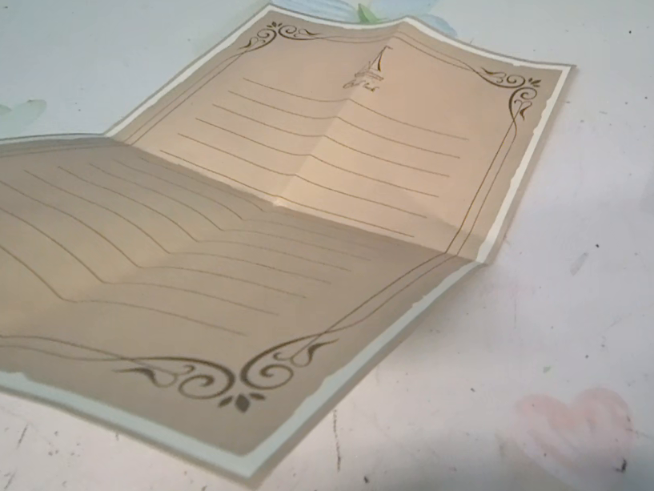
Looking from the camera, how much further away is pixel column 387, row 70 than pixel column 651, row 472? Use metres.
0.151 m
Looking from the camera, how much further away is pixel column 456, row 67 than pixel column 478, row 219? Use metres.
0.069 m
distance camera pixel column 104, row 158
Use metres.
0.277 m
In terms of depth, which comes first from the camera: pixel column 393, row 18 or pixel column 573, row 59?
Pixel column 573, row 59
